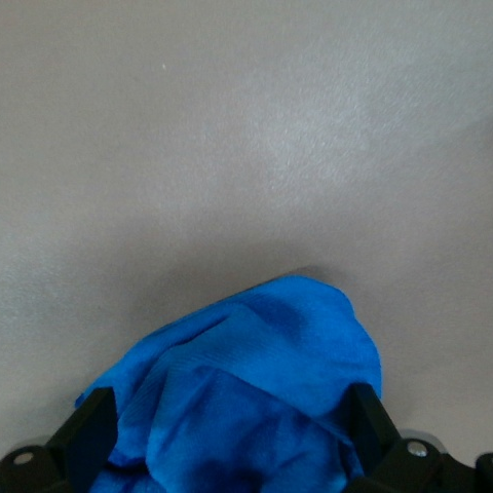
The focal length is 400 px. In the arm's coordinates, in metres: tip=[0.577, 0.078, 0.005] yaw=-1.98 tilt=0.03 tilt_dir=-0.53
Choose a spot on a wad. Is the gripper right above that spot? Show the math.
Wad: at (249, 394)
Going straight down, the gripper lands at: (234, 392)
Offset right in the image ≈ 0.007 m
Offset up in the image ≈ 0.007 m
Image right, in the arm's axes = (cos(yaw), sin(yaw)) = (cos(-1.98), sin(-1.98)) = (-0.398, -0.917)
Image up, in the arm's axes = (-sin(yaw), cos(yaw)) = (0.917, -0.398)
Move = offset right × image right + offset up × image up = 0.007 × (-0.398, -0.917) + 0.007 × (0.917, -0.398) = (0.004, -0.009) m
New position = tip + move = (0.577, 0.078) + (0.004, -0.009) = (0.581, 0.069) m
Distance to move = √(0.004² + (-0.009)²) = 0.010 m
Lined up (within 0.02 m)? 0.010 < 0.02, so yes
